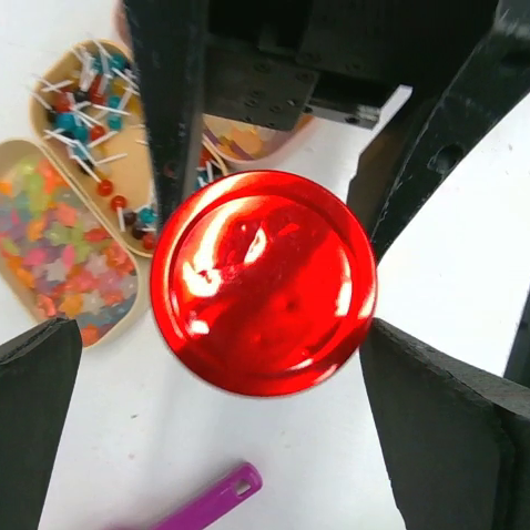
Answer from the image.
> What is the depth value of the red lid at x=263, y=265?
129 mm
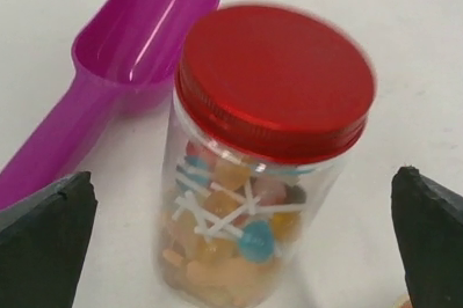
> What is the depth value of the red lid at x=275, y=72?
151 mm
